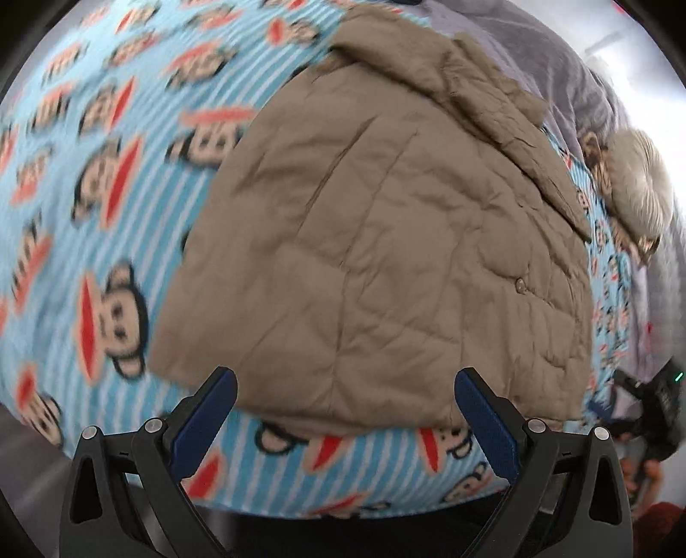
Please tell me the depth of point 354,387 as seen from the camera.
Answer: Estimated at 15.9 cm.
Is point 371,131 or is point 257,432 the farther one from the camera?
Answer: Point 371,131, I'd say.
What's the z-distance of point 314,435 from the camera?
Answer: Around 16.1 cm.
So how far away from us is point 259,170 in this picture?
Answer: 15.4 cm from the camera.
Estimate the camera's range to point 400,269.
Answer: Approximately 17.9 cm.
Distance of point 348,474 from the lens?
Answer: 16.2 cm, roughly.
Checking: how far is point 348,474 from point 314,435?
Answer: Estimated: 4.4 cm.
